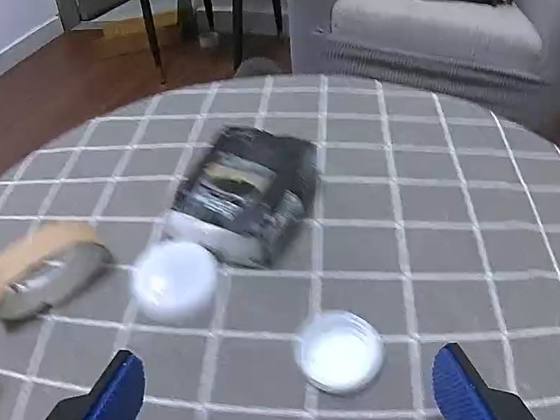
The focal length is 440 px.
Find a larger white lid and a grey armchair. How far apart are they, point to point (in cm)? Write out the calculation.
Larger white lid: at (174, 283), depth ≈ 18.2 cm
Grey armchair: at (436, 29), depth ≈ 82.7 cm
Difference across the image ≈ 58.4 cm
Depth difference = 82.7 - 18.2 = 64.5 cm
Distance = sqrt(difference across the image^2 + depth difference^2) = sqrt(58.4^2 + 64.5^2) = 87.0 cm
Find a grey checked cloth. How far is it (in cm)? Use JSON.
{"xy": [431, 215], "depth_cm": 21.8}
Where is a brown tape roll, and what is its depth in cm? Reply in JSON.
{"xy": [43, 267], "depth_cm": 17.3}
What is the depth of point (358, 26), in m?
0.876
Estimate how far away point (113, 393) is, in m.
0.092
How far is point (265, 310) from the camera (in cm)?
18.4
